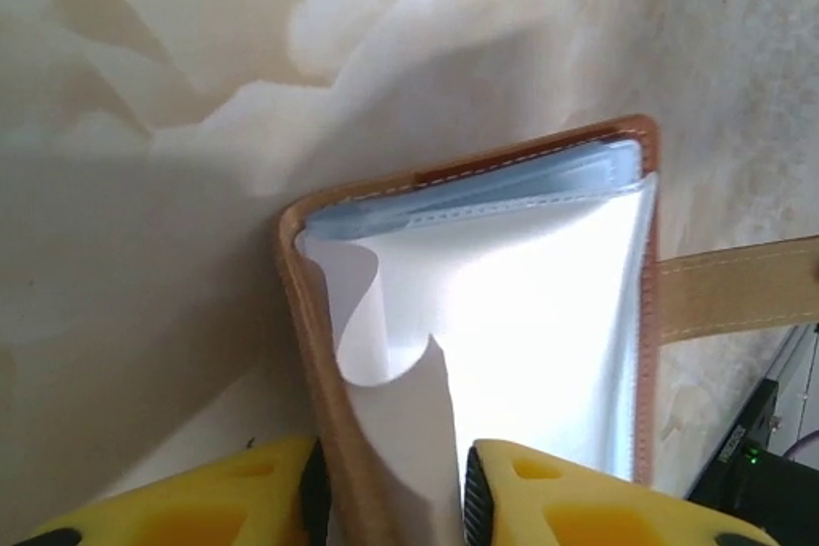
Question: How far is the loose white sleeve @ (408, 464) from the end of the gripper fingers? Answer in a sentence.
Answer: Right now, the loose white sleeve @ (408, 464) is 0.005m from the gripper tips.

